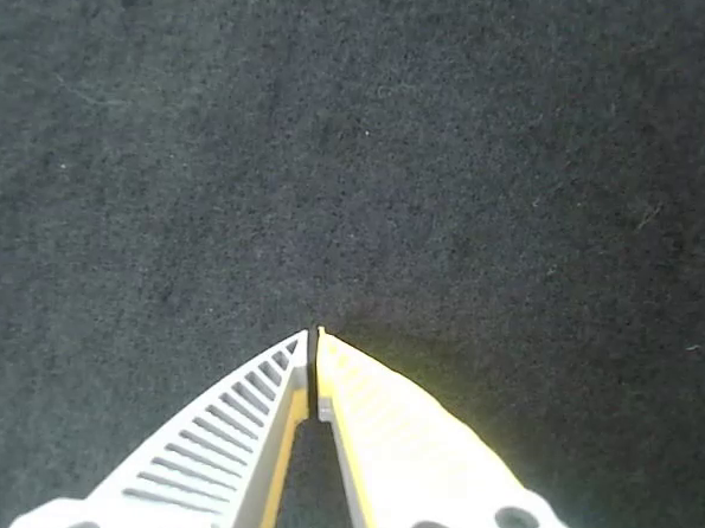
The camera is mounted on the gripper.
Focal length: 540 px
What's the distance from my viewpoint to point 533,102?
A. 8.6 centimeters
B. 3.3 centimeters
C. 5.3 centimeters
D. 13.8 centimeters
D. 13.8 centimeters
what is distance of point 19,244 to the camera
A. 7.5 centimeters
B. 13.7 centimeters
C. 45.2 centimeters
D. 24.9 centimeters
B. 13.7 centimeters
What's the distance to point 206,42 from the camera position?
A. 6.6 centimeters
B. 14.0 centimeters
B. 14.0 centimeters
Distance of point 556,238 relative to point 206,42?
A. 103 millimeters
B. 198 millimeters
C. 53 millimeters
A. 103 millimeters
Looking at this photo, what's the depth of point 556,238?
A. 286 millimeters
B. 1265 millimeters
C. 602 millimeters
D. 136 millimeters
D. 136 millimeters
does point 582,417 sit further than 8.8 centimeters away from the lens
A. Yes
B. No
A. Yes
